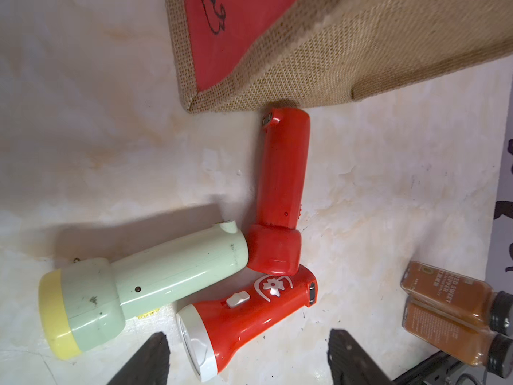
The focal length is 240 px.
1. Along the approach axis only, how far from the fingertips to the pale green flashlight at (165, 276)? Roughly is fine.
5 cm more.
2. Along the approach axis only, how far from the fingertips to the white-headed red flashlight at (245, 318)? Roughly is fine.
6 cm more.
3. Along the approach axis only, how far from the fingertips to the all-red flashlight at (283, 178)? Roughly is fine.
12 cm more.
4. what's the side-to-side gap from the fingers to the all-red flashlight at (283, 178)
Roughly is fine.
Maybe 3 cm right.
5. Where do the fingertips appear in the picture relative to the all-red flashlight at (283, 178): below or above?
In the picture, the fingertips are below the all-red flashlight at (283, 178).
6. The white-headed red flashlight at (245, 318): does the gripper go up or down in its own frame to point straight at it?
You'd move down.
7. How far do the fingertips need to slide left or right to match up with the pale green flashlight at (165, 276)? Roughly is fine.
Approximately 5 cm left.
